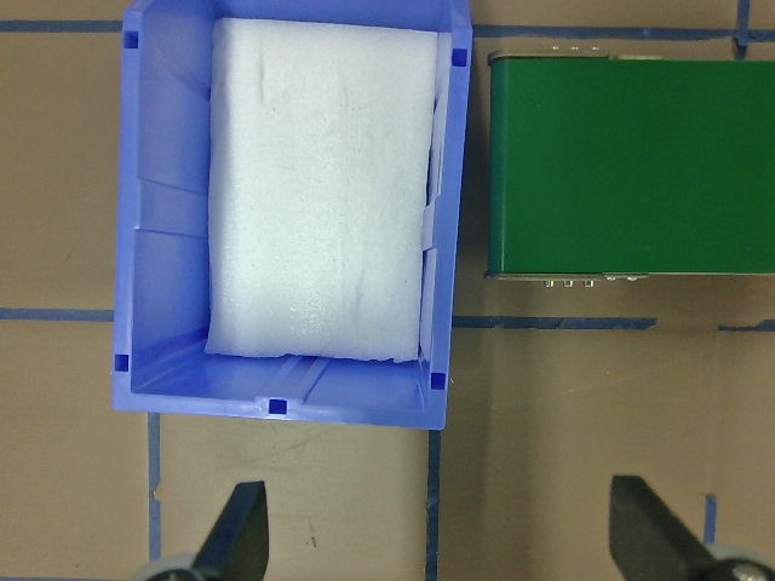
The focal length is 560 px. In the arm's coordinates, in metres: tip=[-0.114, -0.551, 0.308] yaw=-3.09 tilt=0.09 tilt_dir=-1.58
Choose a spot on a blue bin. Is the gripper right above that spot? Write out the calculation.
Blue bin: at (165, 374)
Going straight down, the gripper lands at: (408, 358)
Gap right in the picture ≈ -0.164 m
Gap up in the picture ≈ 0.002 m
Picture right, in the arm's axes = (cos(yaw), sin(yaw)) = (cos(-3.09), sin(-3.09)) = (-0.999, -0.052)
Picture up, in the arm's axes = (-sin(yaw), cos(yaw)) = (0.052, -0.999)
Move = gap right × picture right + gap up × picture up = -0.164 × (-0.999, -0.052) + 0.002 × (0.052, -0.999) = (0.164, 0.007) m
New position = tip + move = (-0.114, -0.551) + (0.164, 0.007) = (0.050, -0.544) m
Length of the move = √(0.164² + 0.007²) = 0.164 m
Lined up (within 0.02 m)? 0.164 ≥ 0.02, so no
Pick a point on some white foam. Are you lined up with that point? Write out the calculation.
White foam: at (321, 115)
Going straight down, the gripper lands at: (408, 358)
Gap right in the picture ≈ -0.062 m
Gap up in the picture ≈ 0.189 m
Picture right, in the arm's axes = (cos(yaw), sin(yaw)) = (cos(-3.09), sin(-3.09)) = (-0.999, -0.052)
Picture up, in the arm's axes = (-sin(yaw), cos(yaw)) = (0.052, -0.999)
Move = gap right × picture right + gap up × picture up = -0.062 × (-0.999, -0.052) + 0.189 × (0.052, -0.999) = (0.072, -0.186) m
New position = tip + move = (-0.114, -0.551) + (0.072, -0.186) = (-0.042, -0.737) m
Length of the move = √(0.072² + (-0.186)²) = 0.199 m
Lined up (within 0.02 m)? 0.199 ≥ 0.02, so no
